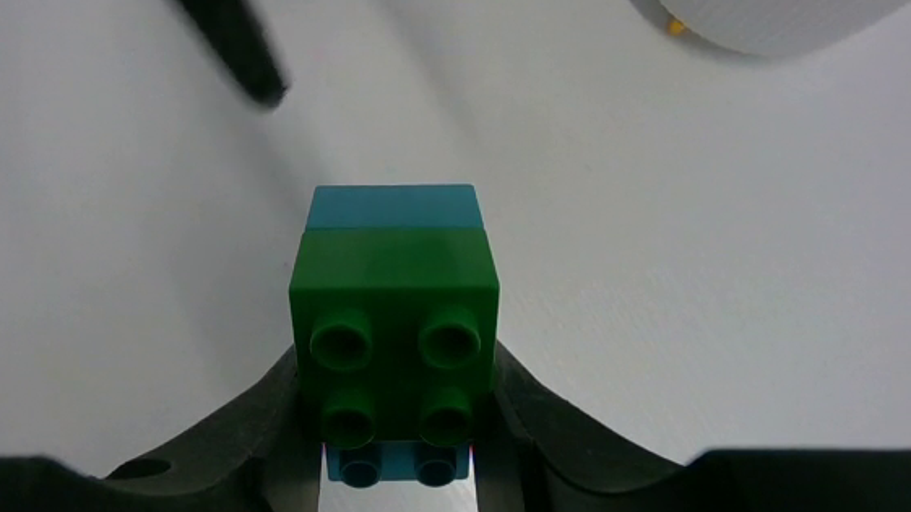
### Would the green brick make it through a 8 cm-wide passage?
yes

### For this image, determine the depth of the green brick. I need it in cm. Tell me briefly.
9.9 cm from the camera.

